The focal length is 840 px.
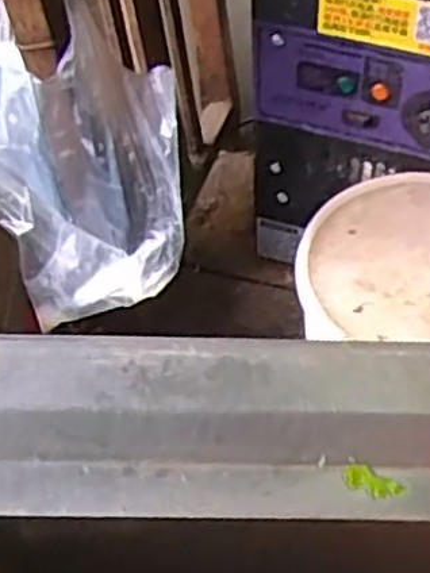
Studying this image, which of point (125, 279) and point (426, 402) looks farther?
point (125, 279)

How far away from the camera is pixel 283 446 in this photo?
385 mm

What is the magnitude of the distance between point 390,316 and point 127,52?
30.7cm

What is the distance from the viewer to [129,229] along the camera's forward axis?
696 mm

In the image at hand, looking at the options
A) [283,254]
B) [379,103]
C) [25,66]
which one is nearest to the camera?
[25,66]

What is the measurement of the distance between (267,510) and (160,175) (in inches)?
13.70

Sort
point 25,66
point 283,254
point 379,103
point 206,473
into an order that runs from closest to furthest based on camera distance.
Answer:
1. point 206,473
2. point 25,66
3. point 379,103
4. point 283,254

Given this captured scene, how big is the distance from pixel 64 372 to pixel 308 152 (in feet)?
1.426

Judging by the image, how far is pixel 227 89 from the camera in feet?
3.145

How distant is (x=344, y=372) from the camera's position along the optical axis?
39.8cm

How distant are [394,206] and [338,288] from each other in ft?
0.351

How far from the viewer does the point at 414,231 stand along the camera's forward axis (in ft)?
2.293

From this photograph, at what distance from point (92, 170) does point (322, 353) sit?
31.8 centimetres

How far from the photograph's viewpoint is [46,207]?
2.347ft

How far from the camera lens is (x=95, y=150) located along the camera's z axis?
0.647m

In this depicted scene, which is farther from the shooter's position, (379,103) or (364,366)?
(379,103)

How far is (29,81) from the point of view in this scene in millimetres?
616

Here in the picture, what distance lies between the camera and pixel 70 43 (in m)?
0.587

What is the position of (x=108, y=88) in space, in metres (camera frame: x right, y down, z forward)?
(-0.077, -0.145, 0.613)

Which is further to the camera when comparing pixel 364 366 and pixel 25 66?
pixel 25 66

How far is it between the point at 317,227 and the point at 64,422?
1.188 feet

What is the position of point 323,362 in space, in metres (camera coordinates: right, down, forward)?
(0.052, 0.037, 0.403)

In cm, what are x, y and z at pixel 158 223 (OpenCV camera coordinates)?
(-4.6, -5.2, 69.2)
